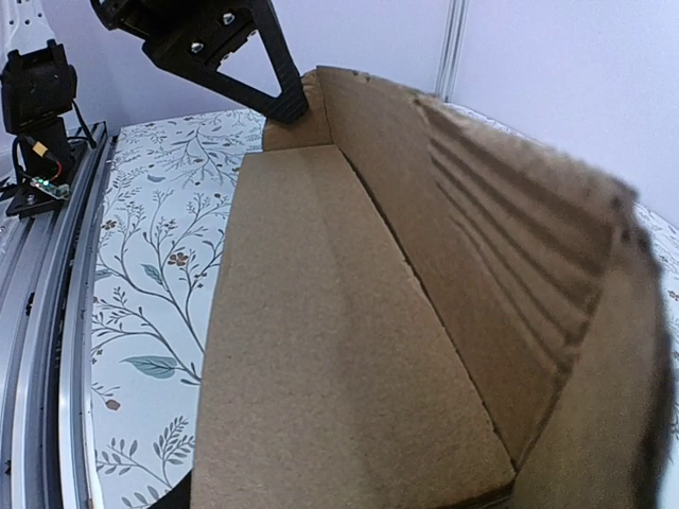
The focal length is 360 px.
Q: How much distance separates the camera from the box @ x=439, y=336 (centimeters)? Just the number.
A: 7.2
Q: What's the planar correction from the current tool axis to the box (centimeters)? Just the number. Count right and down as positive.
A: [+1.9, -4.1]
